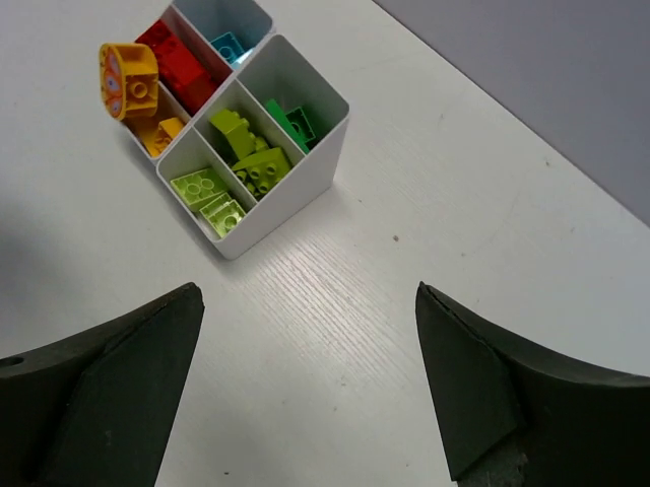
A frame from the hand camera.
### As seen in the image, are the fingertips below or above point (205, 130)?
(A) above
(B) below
B

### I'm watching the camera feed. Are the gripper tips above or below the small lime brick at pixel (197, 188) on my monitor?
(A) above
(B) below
B

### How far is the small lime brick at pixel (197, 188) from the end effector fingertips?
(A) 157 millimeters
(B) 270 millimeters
B

